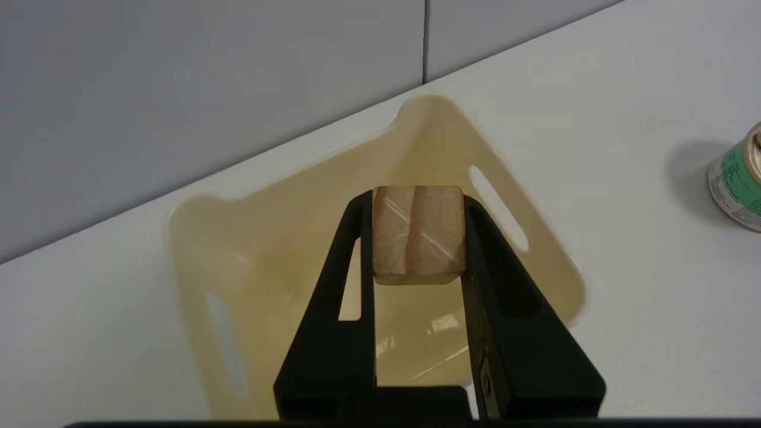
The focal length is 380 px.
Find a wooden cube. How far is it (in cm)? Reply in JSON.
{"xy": [418, 213], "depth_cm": 11.3}
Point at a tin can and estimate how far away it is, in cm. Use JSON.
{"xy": [735, 168], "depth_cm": 23.0}
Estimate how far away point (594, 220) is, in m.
0.257
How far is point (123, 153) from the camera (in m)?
0.246
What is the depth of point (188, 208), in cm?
28.5
